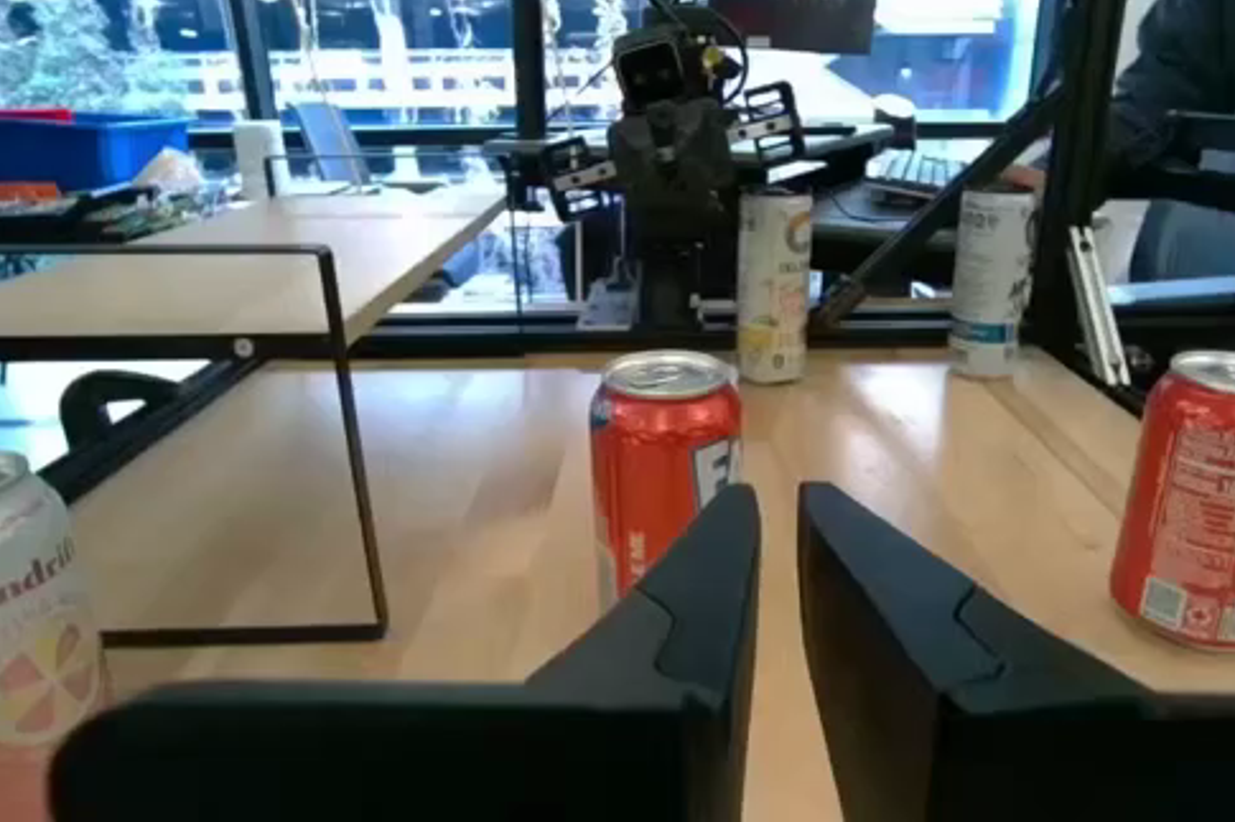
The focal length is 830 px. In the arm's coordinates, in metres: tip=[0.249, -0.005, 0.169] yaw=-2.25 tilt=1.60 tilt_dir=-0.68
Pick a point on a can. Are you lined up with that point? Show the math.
Can: at (1233, 428)
Going straight down, the gripper lands: below the image
Gap right in the image ≈ 0.204 m
Gap up in the image ≈ 0.203 m
Image right, in the arm's axes = (cos(yaw), sin(yaw)) = (cos(-2.25), sin(-2.25)) = (-0.628, -0.778)
Image up, in the arm's axes = (-sin(yaw), cos(yaw)) = (0.778, -0.628)
Move = gap right × image right + gap up × image up = 0.204 × (-0.628, -0.778) + 0.203 × (0.778, -0.628) = (0.030, -0.286) m
New position = tip + move = (0.249, -0.005) + (0.030, -0.286) = (0.279, -0.291) m
Length of the move = √(0.030² + (-0.286)²) = 0.288 m
Lined up (within 0.02 m)? 0.288 ≥ 0.02, so no
